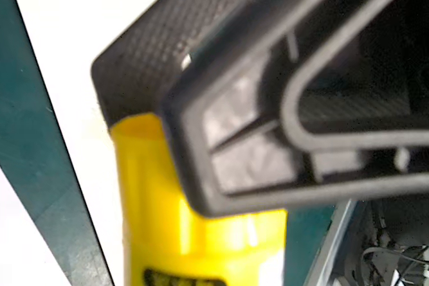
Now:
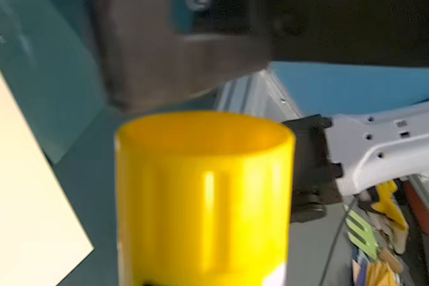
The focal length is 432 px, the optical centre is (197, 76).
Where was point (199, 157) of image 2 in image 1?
moved
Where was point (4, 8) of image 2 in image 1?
out of view
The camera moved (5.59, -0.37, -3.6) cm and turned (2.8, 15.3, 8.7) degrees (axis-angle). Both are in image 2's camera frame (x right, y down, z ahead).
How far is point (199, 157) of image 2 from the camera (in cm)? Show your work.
Same point in image 1: it moved, so can't triangulate
Depth by eye ≈ 5.8 cm
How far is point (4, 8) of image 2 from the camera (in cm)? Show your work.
Same point in image 1: out of view, so can't triangulate
Depth by eye ≈ 35.8 cm
